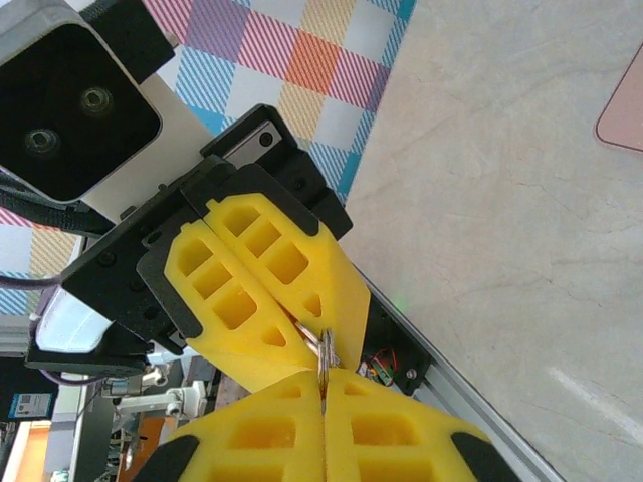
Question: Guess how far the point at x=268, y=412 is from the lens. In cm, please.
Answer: 7.2cm or so.

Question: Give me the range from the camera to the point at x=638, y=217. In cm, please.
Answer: I'd estimate 33.5cm.

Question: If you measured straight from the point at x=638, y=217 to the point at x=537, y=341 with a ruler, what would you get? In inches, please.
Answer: They're about 5.8in apart.

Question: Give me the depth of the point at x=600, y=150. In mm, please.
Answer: Roughly 370mm.

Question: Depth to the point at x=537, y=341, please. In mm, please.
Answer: 399mm, roughly.

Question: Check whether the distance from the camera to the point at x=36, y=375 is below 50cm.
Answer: No

